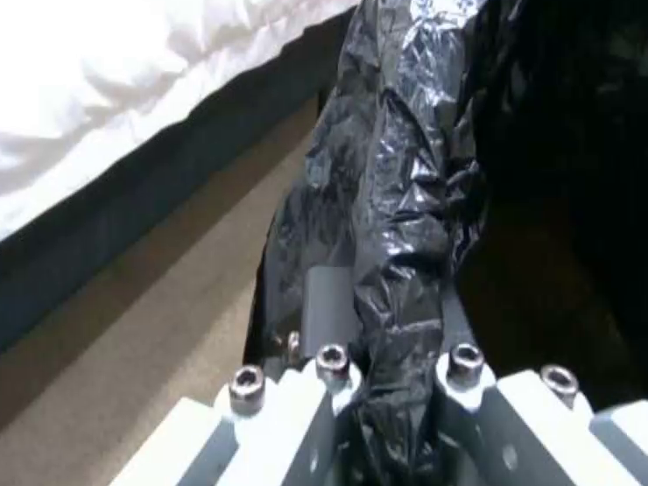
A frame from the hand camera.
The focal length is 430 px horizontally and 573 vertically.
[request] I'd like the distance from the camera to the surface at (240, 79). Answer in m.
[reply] 0.620m
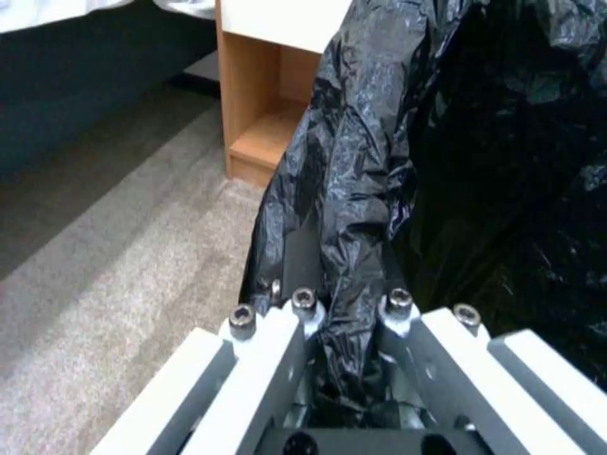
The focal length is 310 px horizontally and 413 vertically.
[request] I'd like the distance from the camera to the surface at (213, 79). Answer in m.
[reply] 1.120m
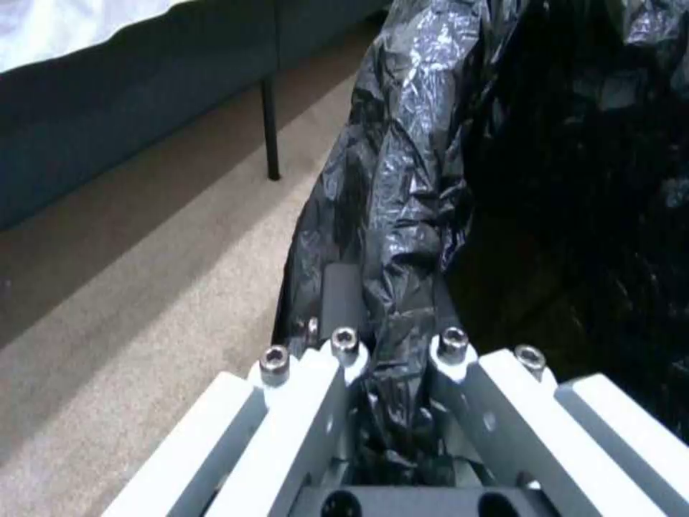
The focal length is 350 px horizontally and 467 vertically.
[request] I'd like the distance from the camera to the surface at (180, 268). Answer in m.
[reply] 0.608m
